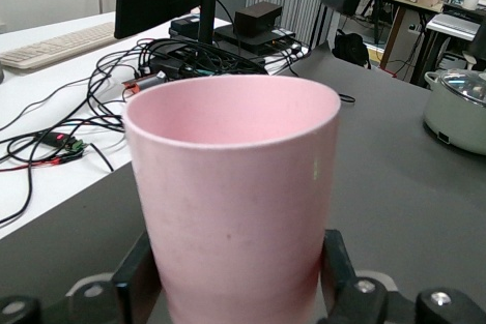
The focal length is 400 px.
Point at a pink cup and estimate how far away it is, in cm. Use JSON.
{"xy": [233, 152], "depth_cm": 9.8}
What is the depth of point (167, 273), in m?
0.13
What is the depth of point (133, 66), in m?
1.10
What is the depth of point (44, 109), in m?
0.85
